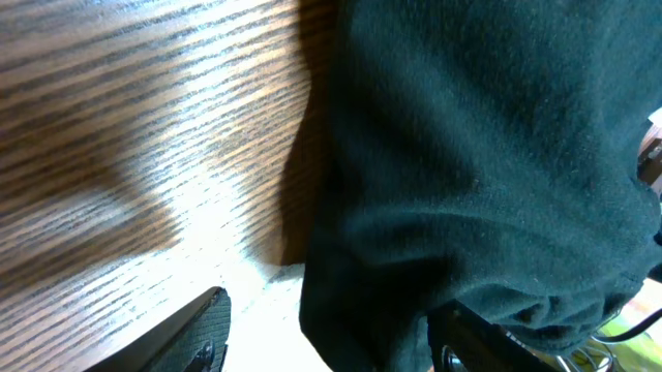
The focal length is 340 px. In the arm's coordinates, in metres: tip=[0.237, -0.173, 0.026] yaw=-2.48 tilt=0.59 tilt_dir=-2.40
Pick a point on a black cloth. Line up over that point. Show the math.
Black cloth: pixel (438, 187)
Spot straight below the gripper: (269, 240)
Offset right in the image ≈ 0.040 m
Offset up in the image ≈ 0.027 m
Image right, in the arm's axes = (cos(yaw), sin(yaw)) = (cos(-2.48), sin(-2.48)) = (-0.789, -0.614)
Image up, in the arm's axes = (-sin(yaw), cos(yaw)) = (0.614, -0.789)
Move = offset right * image right + offset up * image up = 0.040 * (-0.789, -0.614) + 0.027 * (0.614, -0.789) = (-0.015, -0.046) m
Target = tip + move = (0.237, -0.173) + (-0.015, -0.046) = (0.222, -0.219) m
Length of the move = sqrt((-0.015)^2 + (-0.046)^2) = 0.048 m
Already lined up (within 0.02 m)? 0.048 >= 0.02, so no
